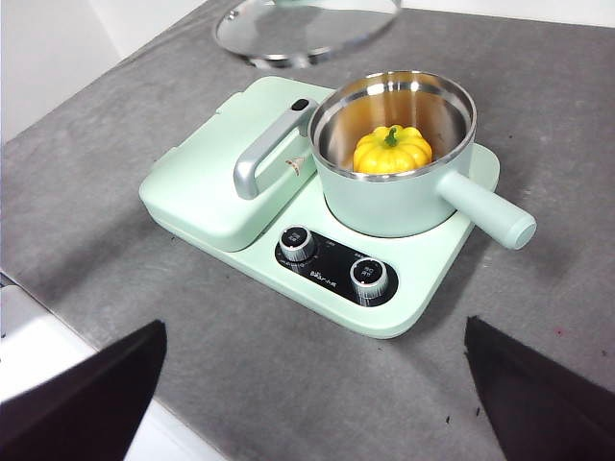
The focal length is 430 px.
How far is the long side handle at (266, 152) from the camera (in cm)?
48.9
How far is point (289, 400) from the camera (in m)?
0.403
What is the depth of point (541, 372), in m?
0.089
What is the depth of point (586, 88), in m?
0.584
